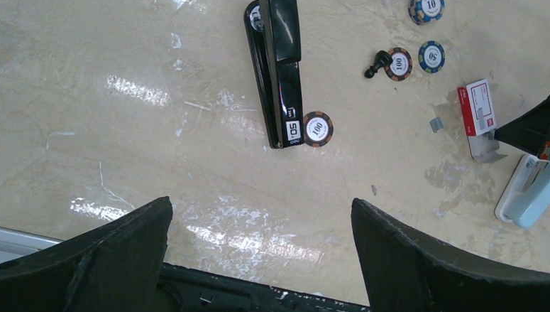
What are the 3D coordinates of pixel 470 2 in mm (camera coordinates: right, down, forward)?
(257, -201, 392)

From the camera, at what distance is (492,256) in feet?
1.44

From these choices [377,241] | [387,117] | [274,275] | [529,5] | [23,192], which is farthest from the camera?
[529,5]

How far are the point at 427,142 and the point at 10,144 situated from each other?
44.4 centimetres

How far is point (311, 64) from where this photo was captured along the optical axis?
33.5 centimetres

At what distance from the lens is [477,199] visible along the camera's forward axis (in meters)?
0.42

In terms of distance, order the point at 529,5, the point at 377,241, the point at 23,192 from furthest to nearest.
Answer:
the point at 529,5
the point at 23,192
the point at 377,241

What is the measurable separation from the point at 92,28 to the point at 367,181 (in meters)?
0.33

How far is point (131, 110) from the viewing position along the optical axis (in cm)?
28.8

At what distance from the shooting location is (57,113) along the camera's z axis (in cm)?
27.1

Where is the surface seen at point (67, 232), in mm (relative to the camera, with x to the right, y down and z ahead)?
(-192, 71, 281)

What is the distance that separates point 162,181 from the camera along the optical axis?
30.1 centimetres

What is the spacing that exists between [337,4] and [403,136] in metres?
0.17

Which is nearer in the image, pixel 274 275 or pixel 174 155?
pixel 174 155

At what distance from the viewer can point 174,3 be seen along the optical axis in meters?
0.29

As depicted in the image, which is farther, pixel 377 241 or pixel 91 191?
pixel 91 191

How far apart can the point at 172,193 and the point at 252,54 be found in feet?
0.53

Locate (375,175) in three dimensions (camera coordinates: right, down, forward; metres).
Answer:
(0.123, 0.023, 0.370)

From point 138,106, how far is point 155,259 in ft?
0.67

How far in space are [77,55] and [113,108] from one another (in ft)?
0.18

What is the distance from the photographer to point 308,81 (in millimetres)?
336

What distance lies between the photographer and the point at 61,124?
27.3 cm

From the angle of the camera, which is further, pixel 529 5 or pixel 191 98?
pixel 529 5
